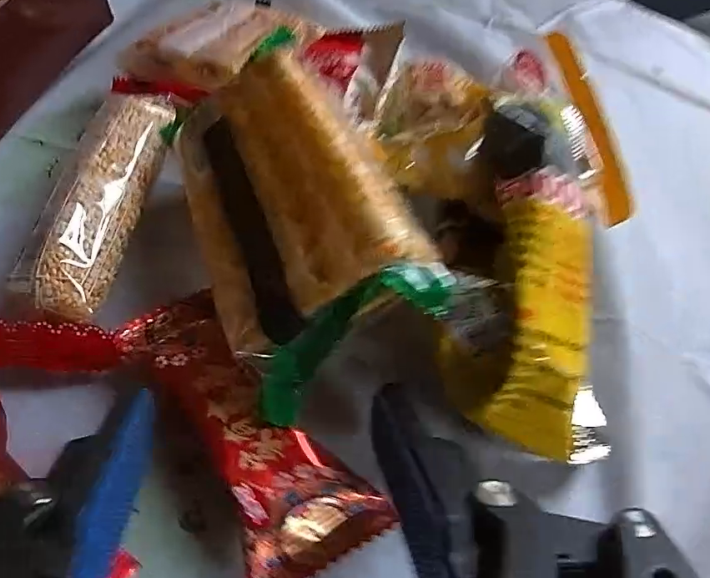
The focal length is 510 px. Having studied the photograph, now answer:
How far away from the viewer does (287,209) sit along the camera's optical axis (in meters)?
0.112

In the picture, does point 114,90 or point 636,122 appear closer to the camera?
point 114,90

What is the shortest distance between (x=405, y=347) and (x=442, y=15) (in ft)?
0.628

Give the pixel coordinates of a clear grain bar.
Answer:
[98, 216]

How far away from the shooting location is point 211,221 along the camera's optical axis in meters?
0.124

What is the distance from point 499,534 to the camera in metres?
0.071

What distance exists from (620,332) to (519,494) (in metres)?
0.095

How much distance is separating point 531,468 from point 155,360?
10.5cm

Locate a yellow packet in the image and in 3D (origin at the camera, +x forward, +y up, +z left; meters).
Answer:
(541, 325), at (0.102, -0.008, -0.039)

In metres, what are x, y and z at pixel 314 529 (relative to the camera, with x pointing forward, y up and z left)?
(0.104, -0.053, 0.007)

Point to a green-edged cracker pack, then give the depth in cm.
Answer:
(307, 191), 11.1 cm

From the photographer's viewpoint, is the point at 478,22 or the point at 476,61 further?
the point at 478,22

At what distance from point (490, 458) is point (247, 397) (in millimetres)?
66

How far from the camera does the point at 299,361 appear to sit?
0.106 m

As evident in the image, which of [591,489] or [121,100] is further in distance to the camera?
[121,100]

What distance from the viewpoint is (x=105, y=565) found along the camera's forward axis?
0.071 meters

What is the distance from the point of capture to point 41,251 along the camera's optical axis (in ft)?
0.399

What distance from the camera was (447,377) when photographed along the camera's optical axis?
0.111 metres

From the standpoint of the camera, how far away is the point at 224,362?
0.121 meters

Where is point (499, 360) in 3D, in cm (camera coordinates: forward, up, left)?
(10.3, -1.5, -3.0)

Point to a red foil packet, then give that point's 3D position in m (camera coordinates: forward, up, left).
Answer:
(274, 475), at (0.108, -0.042, 0.017)
